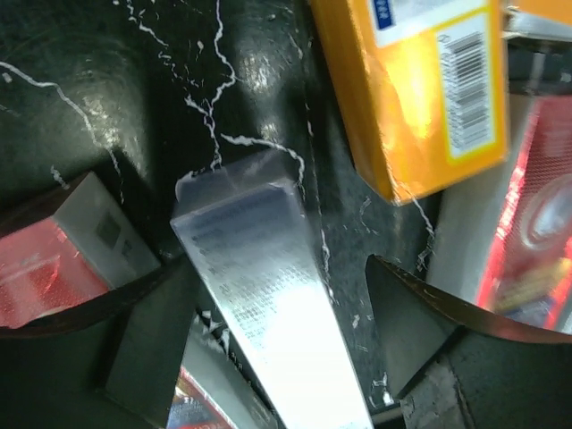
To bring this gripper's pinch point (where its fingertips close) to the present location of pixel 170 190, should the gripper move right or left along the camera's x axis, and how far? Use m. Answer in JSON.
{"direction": "left", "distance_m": 0.049}

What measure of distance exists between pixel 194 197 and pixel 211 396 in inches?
3.67

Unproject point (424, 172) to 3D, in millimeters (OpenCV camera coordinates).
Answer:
(50, -16, 126)

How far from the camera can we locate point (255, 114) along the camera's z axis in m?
0.144

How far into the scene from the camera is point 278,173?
128mm

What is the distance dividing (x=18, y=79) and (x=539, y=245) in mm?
218

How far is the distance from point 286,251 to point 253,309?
29mm

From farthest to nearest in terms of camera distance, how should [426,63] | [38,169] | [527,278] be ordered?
[527,278]
[38,169]
[426,63]

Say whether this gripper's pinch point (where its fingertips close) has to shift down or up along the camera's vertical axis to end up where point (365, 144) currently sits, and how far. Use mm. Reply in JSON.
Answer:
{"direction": "up", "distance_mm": 47}

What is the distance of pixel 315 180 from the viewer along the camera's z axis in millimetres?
162

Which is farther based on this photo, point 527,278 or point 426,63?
point 527,278

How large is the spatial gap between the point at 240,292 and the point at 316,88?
88 mm

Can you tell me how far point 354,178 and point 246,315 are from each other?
0.080 m

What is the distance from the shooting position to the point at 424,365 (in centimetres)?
8.8

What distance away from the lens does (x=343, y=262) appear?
187mm

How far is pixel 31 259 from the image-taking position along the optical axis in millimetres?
107

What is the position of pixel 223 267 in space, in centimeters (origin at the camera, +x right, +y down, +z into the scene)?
(-2.3, 1.8, 12.9)

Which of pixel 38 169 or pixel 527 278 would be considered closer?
pixel 38 169

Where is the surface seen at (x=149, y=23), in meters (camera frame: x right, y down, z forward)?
(-0.049, -0.069, 0.122)

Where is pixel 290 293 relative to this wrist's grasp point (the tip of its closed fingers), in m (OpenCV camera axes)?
(0.003, 0.011, -0.008)

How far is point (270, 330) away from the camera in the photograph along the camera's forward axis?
14.7 cm

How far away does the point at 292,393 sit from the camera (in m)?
0.168

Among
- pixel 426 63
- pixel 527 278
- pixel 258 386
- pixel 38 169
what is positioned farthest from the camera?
pixel 258 386

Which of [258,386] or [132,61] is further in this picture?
[258,386]

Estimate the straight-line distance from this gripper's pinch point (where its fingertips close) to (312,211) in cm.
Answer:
3.3

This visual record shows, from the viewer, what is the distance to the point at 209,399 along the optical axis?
15.7 centimetres
